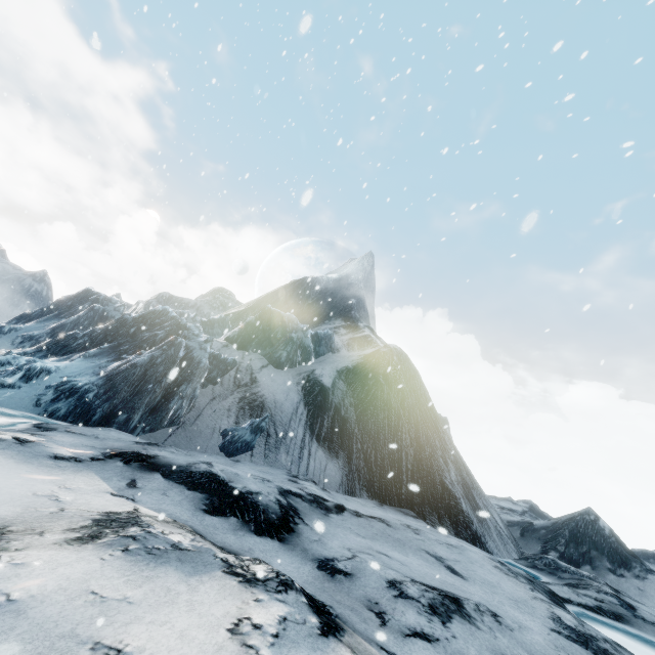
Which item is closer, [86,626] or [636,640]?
[86,626]

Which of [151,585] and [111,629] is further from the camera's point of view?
[151,585]

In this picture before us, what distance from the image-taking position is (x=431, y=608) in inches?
200

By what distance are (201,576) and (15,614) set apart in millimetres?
1477

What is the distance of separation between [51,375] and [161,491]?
8933 mm

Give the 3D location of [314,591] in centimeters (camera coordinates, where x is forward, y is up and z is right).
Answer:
(471, -379, -18)

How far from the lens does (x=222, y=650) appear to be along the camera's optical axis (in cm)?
240

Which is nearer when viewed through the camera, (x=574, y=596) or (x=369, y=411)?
(x=574, y=596)

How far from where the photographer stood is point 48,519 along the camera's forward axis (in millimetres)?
4090

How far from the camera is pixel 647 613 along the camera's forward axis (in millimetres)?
11781

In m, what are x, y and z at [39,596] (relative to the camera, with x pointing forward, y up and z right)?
(2.48, -2.04, -2.18)

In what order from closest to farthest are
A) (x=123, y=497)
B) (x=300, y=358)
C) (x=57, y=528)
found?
(x=57, y=528) → (x=123, y=497) → (x=300, y=358)

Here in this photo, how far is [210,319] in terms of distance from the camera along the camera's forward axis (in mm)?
35469

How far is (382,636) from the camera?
3992 mm

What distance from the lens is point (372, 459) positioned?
1708 cm

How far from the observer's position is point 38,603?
2.41m

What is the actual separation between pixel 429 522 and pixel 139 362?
14873 millimetres

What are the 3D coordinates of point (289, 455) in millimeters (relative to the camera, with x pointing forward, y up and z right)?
(14328, -5619, -1679)

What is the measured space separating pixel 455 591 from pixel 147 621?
658cm

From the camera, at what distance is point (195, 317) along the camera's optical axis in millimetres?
33625

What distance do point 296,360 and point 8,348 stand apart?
17.8 meters

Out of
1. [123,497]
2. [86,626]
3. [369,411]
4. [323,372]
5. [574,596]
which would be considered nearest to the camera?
[86,626]

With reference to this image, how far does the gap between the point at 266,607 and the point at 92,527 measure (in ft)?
7.98
